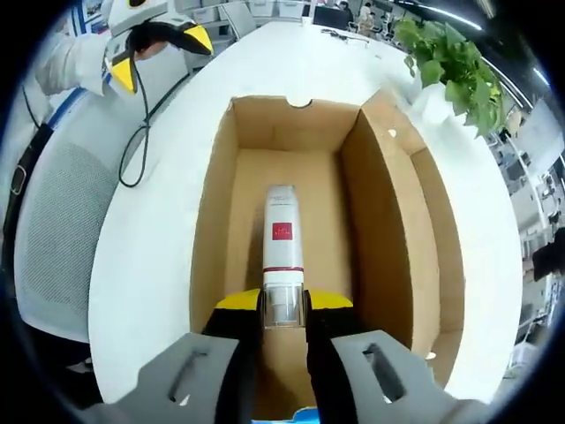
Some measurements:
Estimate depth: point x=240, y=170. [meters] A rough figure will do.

around 0.24 m

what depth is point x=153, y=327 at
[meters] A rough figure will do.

around 0.15 m

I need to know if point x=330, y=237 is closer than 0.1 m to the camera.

nope

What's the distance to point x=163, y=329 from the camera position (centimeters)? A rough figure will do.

around 15 cm

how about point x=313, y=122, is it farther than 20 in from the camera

nope

